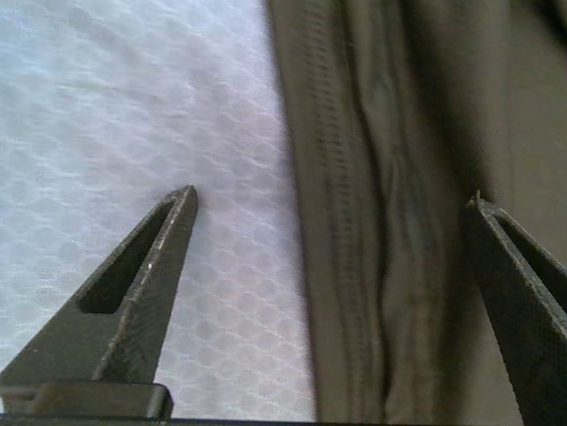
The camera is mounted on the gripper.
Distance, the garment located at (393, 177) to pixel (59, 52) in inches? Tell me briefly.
Best guess: 4.2in.
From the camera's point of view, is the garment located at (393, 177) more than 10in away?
no
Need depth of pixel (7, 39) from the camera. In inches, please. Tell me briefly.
Looks like 4.5in.
